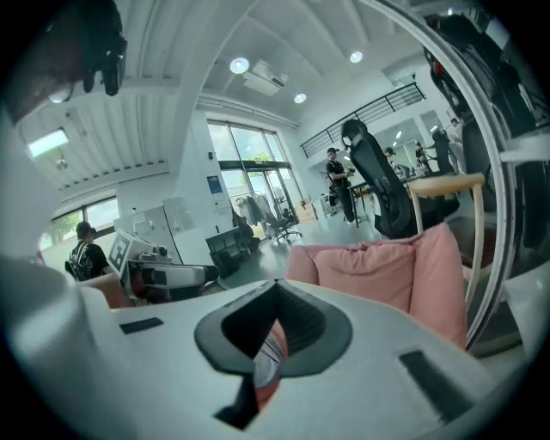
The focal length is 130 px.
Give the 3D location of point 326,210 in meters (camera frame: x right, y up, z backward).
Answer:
(1.848, 0.195, -4.466)

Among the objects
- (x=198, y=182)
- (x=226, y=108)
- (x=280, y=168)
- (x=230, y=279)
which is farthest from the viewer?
(x=280, y=168)

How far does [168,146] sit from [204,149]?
133.9 cm

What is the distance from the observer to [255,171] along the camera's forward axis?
442.8 centimetres

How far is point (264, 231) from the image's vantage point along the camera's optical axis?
4.055 m

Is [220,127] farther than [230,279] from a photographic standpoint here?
Yes

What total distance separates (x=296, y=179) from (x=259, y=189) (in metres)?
2.148

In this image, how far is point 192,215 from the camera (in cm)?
251.2

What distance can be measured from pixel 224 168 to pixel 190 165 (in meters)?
1.049

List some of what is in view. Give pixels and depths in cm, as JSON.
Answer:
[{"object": "armchair", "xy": [378, 267], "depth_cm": 40.8}]

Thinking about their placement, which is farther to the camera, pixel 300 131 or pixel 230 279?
pixel 300 131

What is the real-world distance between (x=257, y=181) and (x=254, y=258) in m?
2.633

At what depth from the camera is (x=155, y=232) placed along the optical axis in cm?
164.4

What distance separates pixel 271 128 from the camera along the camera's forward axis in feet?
17.303

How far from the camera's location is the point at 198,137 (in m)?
2.842

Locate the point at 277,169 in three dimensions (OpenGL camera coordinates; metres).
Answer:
(0.071, 1.933, -5.192)

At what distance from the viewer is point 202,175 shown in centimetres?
280.3

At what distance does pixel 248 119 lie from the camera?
418.7 cm
